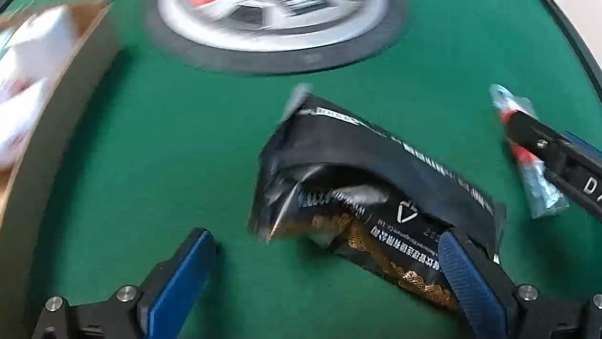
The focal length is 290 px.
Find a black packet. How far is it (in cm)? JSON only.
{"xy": [337, 181], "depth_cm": 10.7}
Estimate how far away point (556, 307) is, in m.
0.052
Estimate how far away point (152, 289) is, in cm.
6.8
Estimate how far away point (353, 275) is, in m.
0.122
